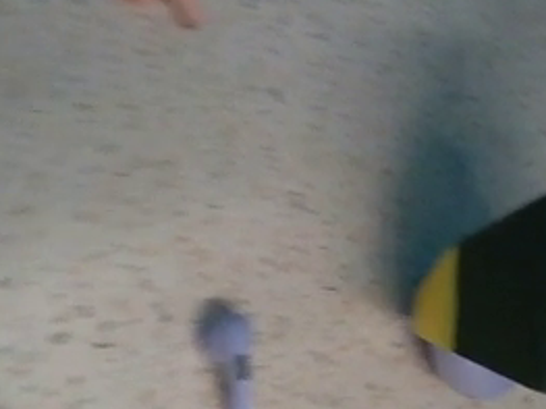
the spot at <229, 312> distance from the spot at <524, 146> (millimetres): 184
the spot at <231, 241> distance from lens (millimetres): 251
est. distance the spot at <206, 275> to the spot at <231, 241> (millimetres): 14
